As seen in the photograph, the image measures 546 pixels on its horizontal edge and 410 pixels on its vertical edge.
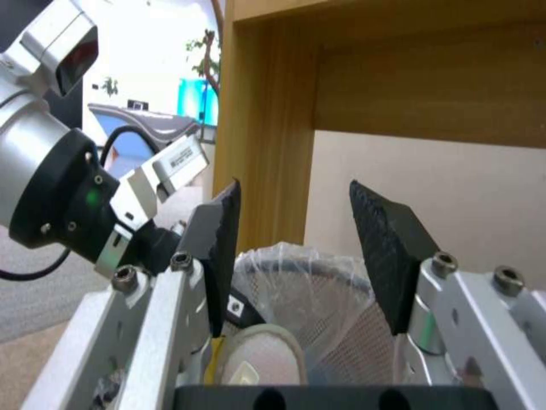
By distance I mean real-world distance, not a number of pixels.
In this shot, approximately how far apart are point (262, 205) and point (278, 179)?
0.251ft

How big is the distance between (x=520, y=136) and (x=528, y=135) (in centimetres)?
1.1

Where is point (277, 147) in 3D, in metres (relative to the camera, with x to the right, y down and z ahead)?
(0.008, -0.105, 0.671)

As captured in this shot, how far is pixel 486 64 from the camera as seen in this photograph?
55.5 centimetres

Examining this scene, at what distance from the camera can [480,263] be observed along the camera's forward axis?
31.54 inches

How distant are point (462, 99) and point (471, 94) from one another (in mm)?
18

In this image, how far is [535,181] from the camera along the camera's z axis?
727 millimetres

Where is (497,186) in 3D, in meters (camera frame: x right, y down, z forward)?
(0.639, -0.038, 0.773)

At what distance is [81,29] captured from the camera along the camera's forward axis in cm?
28.0

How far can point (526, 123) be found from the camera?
20.62 inches

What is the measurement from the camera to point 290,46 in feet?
2.211

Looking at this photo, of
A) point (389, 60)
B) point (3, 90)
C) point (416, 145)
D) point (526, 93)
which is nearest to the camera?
point (3, 90)

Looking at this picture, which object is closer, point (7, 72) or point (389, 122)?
point (7, 72)

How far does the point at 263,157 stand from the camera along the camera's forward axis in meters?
0.632

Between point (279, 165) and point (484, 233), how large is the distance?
62.9 cm

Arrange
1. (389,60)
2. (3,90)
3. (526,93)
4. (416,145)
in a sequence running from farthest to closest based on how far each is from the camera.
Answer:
(416,145), (389,60), (526,93), (3,90)

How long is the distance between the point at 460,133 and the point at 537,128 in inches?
4.73

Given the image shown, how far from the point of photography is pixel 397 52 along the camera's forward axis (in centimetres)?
65.9

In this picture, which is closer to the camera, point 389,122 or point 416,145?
point 389,122

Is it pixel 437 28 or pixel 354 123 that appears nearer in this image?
pixel 437 28

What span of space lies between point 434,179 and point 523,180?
0.212 m

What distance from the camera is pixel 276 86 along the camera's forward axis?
2.121 ft

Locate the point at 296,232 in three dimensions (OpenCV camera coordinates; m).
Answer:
(0.062, 0.059, 0.776)
